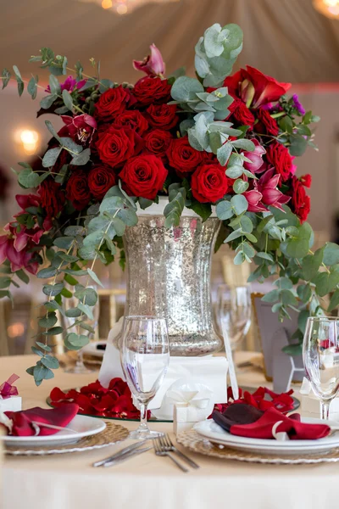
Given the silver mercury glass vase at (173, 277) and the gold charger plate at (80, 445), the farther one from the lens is the silver mercury glass vase.
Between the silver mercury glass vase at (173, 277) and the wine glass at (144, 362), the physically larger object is the silver mercury glass vase.
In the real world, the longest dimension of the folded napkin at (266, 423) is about 0.6 feet.
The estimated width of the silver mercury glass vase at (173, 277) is 0.6 feet.
